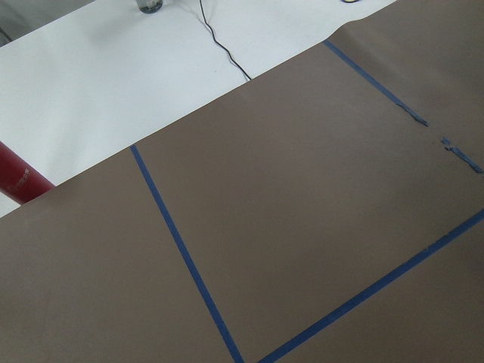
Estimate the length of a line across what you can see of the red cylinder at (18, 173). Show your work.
Actual span ≈ 6.0 cm
Opposite edges: (4, 192), (27, 163)
Span in the image = √((27 − 4)² + (192 − 163)²) = 37 px
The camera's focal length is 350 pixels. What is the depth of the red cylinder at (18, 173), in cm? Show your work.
Depth = focal length × actual span ÷ span in the image = 350 × 6.0 ÷ 37 = 56.8 cm
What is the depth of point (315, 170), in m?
0.52
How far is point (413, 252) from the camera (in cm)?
44.2
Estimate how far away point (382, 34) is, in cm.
64.2
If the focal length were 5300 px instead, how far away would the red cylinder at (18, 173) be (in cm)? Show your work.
Depth = focal length × actual span ÷ span in the image = 5300 × 6.0 ÷ 37 = 859.5 cm
